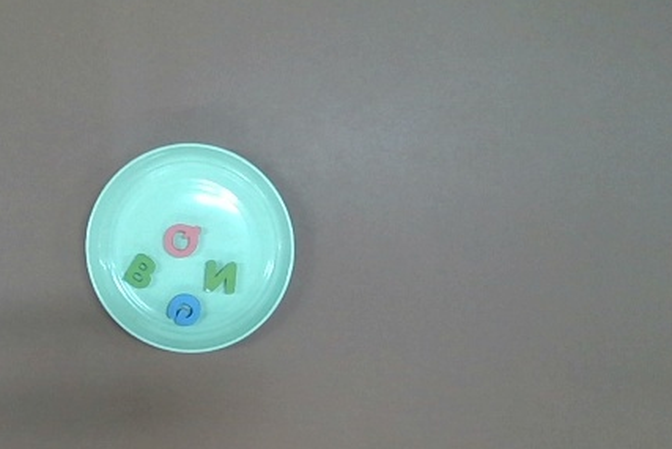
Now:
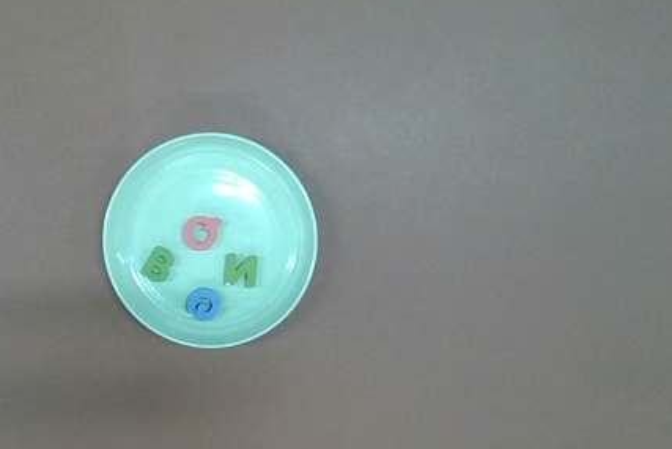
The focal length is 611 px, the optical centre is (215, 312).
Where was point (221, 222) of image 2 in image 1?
[200, 230]
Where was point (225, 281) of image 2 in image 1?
[206, 287]
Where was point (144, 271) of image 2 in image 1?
[125, 278]
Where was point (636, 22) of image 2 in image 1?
[594, 41]
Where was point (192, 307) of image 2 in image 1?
[173, 313]
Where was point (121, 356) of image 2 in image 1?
[104, 361]
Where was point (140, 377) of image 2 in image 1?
[123, 381]
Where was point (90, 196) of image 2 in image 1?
[73, 204]
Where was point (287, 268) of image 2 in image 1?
[265, 275]
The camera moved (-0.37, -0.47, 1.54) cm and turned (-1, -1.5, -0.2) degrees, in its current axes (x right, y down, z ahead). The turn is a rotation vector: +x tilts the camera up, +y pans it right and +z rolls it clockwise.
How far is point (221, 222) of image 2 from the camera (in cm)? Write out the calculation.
In image 1: (200, 230)
Lens distortion: small
Corrected for the turn = (200, 230) rotated by (1, 1.5, 0.2) degrees = (216, 219)
Shift in x = 216 − 221 = -5 px, too small to triangulate
Depth ≈ 57.8 cm
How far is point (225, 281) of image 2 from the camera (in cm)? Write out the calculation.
In image 1: (206, 287)
Lens distortion: small
Corrected for the turn = (206, 287) rotated by (1, 1.5, 0.2) degrees = (222, 276)
Shift in y = 276 − 281 = -5 px, too small to triangulate
Depth ≈ 58.5 cm
